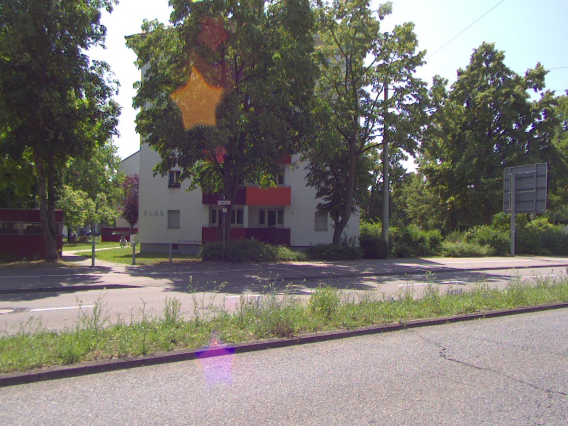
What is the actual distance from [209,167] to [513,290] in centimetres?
1556

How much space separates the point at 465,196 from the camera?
4754 centimetres

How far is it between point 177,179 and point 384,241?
46.3ft

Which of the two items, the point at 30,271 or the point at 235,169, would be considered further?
the point at 235,169

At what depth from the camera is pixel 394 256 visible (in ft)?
75.3

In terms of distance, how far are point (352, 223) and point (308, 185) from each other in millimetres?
3734

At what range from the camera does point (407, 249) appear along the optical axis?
1072 inches

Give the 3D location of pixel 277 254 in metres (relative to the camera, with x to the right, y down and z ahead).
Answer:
(-0.33, 1.84, 20.97)

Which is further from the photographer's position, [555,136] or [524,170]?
[555,136]

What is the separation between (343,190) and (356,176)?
1001 mm

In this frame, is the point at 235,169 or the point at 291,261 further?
the point at 235,169

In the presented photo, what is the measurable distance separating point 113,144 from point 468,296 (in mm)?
63609

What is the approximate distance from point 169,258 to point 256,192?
549 inches

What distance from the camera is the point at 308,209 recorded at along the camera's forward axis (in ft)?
101

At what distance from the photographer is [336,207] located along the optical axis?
25.2m

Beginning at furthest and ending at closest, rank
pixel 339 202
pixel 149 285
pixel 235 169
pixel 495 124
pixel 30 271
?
pixel 495 124, pixel 339 202, pixel 235 169, pixel 30 271, pixel 149 285

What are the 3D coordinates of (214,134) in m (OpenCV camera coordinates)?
(-2.58, -2.78, 16.48)

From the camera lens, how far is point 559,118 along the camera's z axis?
4566 cm

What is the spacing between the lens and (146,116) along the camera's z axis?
1791 centimetres

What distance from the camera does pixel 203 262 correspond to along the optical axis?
16.3 m

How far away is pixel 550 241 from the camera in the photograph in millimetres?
36558

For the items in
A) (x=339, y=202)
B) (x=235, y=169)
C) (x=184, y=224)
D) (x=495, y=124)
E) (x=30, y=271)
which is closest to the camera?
(x=30, y=271)

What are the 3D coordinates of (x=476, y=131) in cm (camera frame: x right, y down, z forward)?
(1827, -748, 4658)
